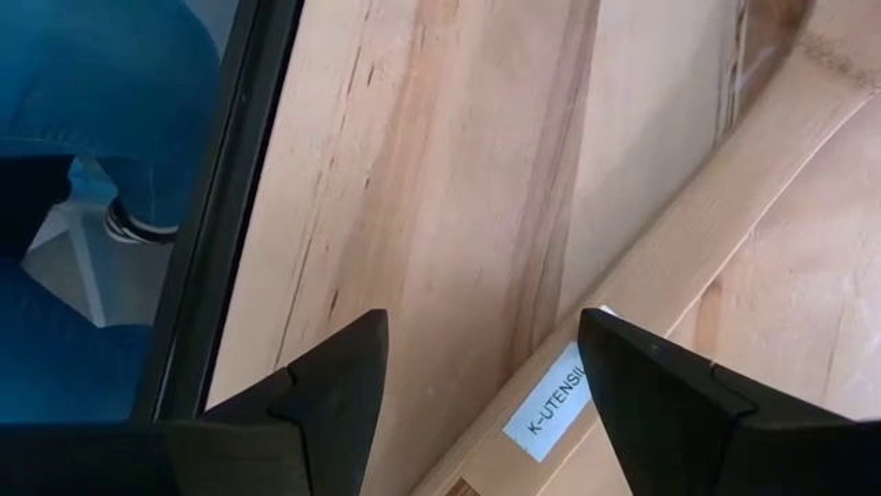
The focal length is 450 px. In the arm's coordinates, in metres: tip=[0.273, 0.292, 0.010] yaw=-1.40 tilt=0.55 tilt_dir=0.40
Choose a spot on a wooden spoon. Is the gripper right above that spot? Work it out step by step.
Wooden spoon: pixel (821, 88)
Going straight down, the gripper lands at: (495, 324)
Offset right in the picture: about 0.096 m
Offset up in the picture: about 0.069 m
Picture right, in the arm's axes = (cos(yaw), sin(yaw)) = (cos(-1.40), sin(-1.40)) = (0.170, -0.985)
Picture up, in the arm's axes = (-sin(yaw), cos(yaw)) = (0.985, 0.170)
Move = offset right * picture right + offset up * picture up = 0.096 * (0.170, -0.985) + 0.069 * (0.985, 0.170) = (0.084, -0.083) m
New position = tip + move = (0.273, 0.292) + (0.084, -0.083) = (0.357, 0.209) m
Length of the move = sqrt(0.084^2 + (-0.083)^2) = 0.118 m
Lined up (within 0.02 m)? 0.118 >= 0.02, so no
